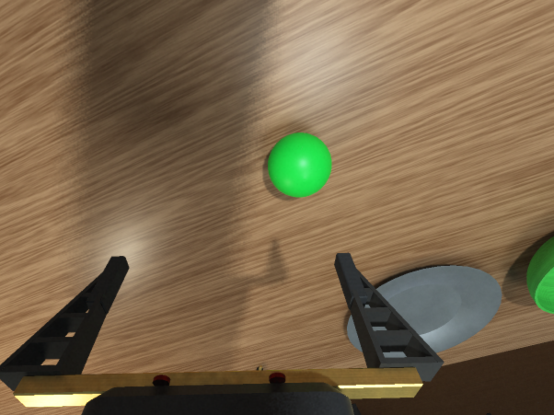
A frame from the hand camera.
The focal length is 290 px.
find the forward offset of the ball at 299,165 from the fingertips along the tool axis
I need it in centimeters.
11.1 centimeters
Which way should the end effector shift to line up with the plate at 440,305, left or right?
right
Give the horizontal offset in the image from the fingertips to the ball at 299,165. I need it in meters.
0.048 meters to the right
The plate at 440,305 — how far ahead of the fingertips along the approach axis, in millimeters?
160 millimeters
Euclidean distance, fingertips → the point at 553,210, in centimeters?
40.4 centimeters
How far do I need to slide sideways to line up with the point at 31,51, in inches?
6.3 inches to the left
